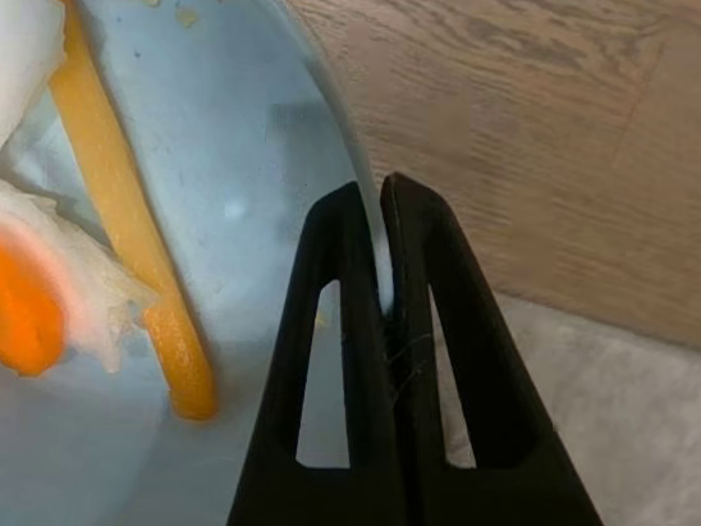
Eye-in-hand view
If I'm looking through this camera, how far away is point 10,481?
Point 10,481 sits about 148 mm away.

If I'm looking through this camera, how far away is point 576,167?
Point 576,167 sits about 744 mm away.

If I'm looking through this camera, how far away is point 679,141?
Point 679,141 sits about 743 mm away.

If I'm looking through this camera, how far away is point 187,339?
Point 187,339 sits about 153 mm away.

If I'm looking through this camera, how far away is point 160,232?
Point 160,232 sits about 156 mm away.

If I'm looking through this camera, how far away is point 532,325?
Point 532,325 sits about 801 mm away.

